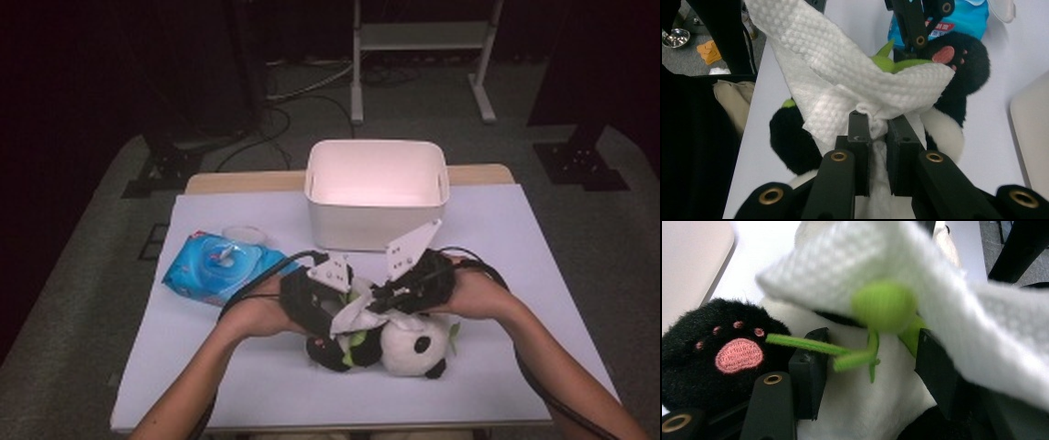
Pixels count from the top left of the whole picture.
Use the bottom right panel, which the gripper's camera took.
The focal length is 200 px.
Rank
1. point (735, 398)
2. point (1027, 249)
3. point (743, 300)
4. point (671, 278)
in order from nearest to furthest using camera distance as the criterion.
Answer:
point (735, 398), point (671, 278), point (743, 300), point (1027, 249)

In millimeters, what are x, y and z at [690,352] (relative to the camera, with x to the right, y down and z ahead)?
(-55, 7, 66)

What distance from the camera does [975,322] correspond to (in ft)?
0.17

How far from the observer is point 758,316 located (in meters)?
0.08

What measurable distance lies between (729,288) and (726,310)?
192mm

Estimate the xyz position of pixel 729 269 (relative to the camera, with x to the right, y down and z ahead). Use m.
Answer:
(-0.154, -0.074, 0.242)

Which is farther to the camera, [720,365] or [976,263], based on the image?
[976,263]

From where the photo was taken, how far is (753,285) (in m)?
0.23

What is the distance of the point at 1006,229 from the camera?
3.540ft

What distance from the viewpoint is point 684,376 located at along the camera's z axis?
64 millimetres

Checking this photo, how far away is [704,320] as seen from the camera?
0.227 ft

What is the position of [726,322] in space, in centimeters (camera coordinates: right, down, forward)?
(-4.7, -0.3, 7.3)

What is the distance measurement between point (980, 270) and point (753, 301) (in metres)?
0.27

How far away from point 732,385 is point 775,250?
0.738ft

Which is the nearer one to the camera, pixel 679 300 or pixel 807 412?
pixel 807 412

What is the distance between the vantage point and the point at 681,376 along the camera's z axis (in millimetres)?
64

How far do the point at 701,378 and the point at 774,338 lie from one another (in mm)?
26

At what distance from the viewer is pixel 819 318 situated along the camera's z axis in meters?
0.11

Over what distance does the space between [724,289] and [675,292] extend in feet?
0.17

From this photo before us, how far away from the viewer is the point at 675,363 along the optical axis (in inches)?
2.55

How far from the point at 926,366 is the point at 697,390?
0.08 m

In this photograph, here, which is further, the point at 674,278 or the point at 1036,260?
the point at 1036,260

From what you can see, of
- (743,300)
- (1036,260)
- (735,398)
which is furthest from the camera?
(1036,260)
